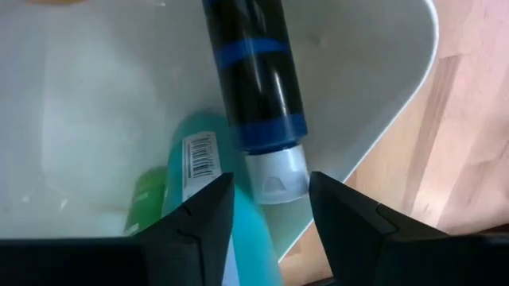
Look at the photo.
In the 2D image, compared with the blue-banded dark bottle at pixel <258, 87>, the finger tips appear lower.
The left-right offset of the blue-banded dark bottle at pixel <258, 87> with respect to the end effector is 8 millimetres left.
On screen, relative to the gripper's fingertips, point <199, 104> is higher.
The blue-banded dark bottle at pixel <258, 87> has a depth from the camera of 101 millimetres.
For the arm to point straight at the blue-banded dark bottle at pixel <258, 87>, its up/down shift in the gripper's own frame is 39 millimetres up.
